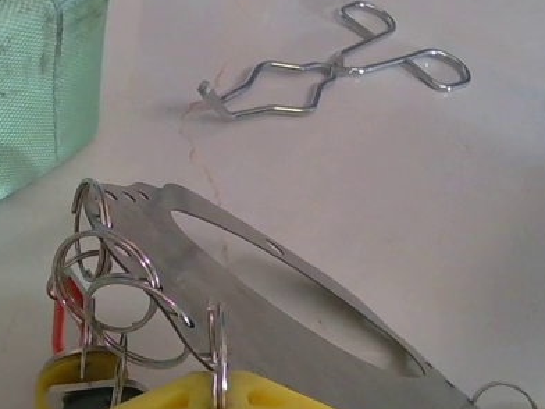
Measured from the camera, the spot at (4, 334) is 18 centimetres away.
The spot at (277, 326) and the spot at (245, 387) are 13 centimetres apart.
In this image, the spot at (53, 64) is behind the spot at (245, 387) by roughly 10 centimetres.
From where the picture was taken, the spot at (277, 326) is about 21 centimetres away.
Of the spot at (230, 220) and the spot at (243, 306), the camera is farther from the spot at (230, 220).
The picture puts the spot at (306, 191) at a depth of 27 centimetres.
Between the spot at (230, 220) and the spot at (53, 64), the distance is 10 centimetres.
